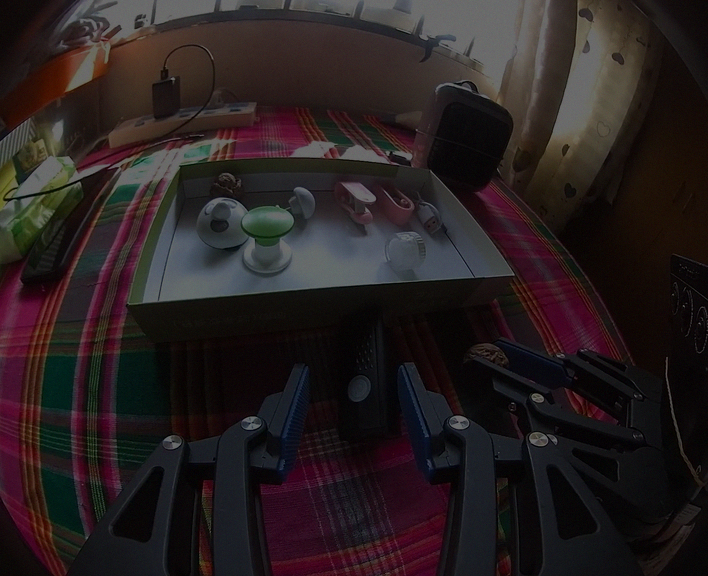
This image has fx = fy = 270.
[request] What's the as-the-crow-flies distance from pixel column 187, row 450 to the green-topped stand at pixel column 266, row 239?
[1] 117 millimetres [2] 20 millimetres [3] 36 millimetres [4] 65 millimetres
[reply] 1
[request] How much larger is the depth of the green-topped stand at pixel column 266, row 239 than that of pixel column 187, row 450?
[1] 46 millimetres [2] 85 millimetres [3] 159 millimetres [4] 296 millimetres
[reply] 2
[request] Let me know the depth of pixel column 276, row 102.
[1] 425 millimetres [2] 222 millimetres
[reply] 1
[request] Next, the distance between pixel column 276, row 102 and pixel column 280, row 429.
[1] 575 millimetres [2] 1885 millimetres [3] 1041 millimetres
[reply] 1
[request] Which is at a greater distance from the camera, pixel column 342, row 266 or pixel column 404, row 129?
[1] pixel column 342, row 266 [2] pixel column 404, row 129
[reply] 2
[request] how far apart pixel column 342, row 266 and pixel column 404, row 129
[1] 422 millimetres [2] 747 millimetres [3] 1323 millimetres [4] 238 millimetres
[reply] 1
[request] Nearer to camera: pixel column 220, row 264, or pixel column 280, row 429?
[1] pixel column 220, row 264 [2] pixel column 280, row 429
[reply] 2
